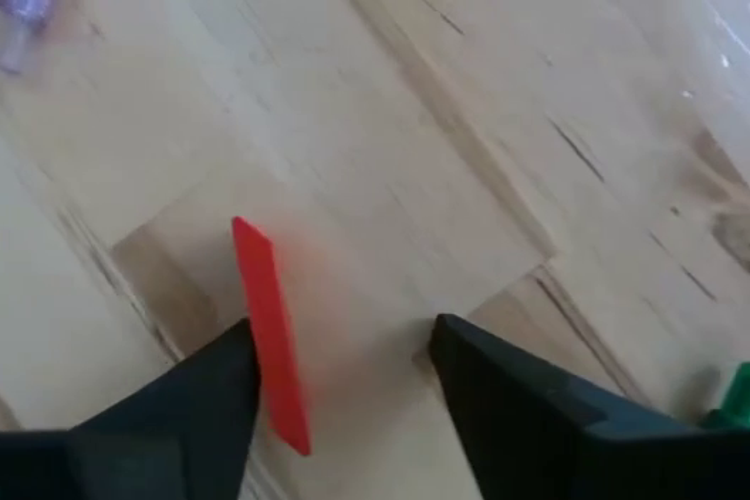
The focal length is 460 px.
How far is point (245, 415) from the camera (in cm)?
8.6
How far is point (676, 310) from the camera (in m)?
0.10
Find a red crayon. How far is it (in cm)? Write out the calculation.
Location: (269, 334)
Endpoints: (250, 223), (295, 450)
Apparent size = sqrt((295 - 250)^2 + (450 - 223)^2) = 231 px
True size ≈ 4.7 cm
Distance from the camera = focal length * true size / apparent size = 460 * 4.7 / 231 = 9.4 cm
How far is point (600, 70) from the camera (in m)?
0.10
